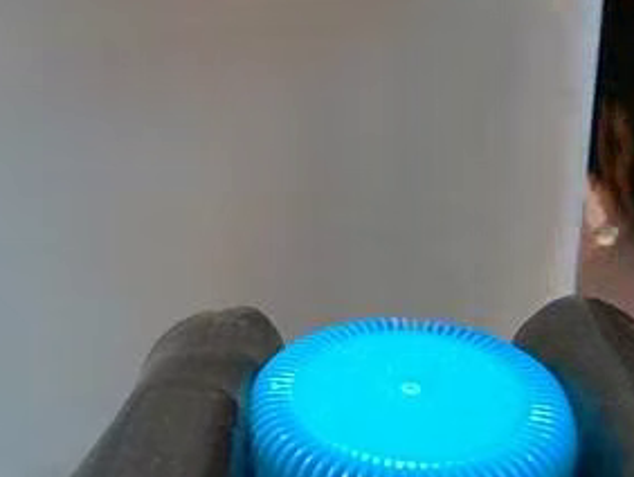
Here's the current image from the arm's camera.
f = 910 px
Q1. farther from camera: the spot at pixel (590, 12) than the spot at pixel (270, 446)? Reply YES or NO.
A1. YES

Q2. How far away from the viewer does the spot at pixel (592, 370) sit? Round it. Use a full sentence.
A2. The camera's distance to the spot at pixel (592, 370) comes out to 8cm.

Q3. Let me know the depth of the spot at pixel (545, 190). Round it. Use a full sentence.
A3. Judging by eye, the spot at pixel (545, 190) is 21cm from the camera.

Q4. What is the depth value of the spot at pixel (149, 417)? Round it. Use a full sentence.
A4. The distance from the camera to the spot at pixel (149, 417) is 7cm.

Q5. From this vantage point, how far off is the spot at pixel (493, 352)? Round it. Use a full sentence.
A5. Along the camera's viewing axis, the spot at pixel (493, 352) is 8cm out.

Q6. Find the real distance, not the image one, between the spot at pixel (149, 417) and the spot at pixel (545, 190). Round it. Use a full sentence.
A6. The distance separating the spot at pixel (149, 417) and the spot at pixel (545, 190) is roughly 16cm.

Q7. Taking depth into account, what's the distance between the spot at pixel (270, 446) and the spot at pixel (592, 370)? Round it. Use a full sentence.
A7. The 3D distance between the spot at pixel (270, 446) and the spot at pixel (592, 370) comes to 3cm.

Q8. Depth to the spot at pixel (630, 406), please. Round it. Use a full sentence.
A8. The camera sees the spot at pixel (630, 406) at a depth of 7cm.

